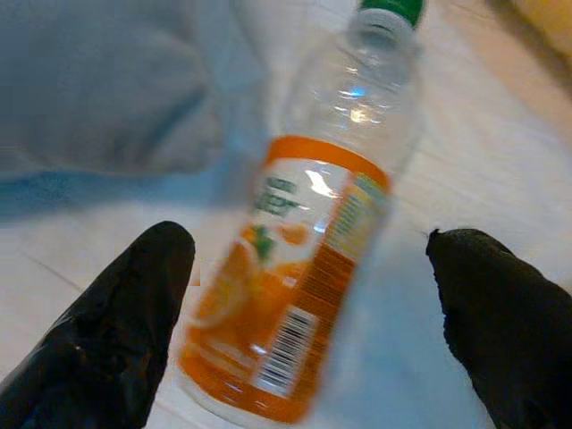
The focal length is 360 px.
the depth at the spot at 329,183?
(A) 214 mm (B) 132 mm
(B)
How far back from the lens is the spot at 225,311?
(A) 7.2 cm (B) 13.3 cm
(B)
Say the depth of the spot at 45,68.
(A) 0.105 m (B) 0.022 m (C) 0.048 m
(A)
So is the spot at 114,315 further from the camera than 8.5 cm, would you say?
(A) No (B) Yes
(A)
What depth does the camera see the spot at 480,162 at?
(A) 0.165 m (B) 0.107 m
(A)
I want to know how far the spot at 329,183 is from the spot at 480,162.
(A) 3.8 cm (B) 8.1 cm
(B)
